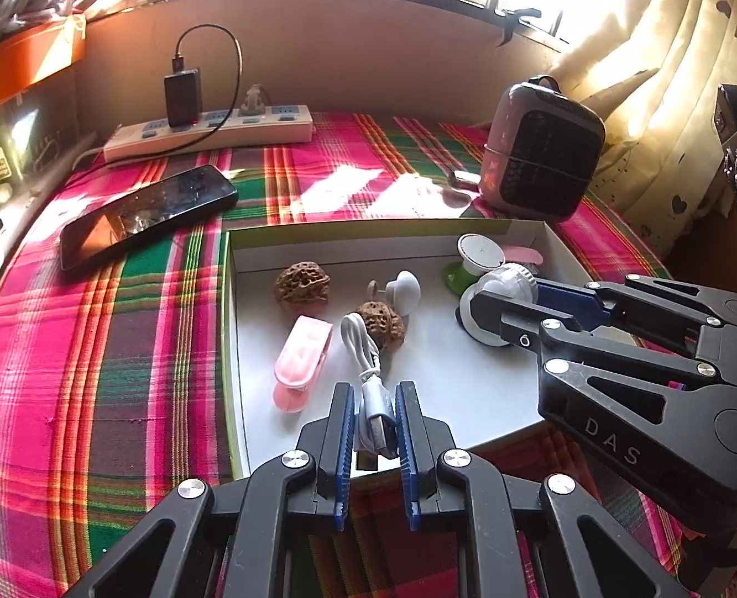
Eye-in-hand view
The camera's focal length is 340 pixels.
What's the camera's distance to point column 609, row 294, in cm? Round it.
Estimated at 13 cm.

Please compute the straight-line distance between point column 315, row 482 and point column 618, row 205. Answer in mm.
Roughly 822 mm.

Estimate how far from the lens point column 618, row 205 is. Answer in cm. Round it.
I'd say 60 cm.

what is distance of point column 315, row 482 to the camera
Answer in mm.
About 73 mm.

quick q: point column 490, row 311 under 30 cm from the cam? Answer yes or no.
yes

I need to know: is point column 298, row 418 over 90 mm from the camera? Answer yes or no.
yes

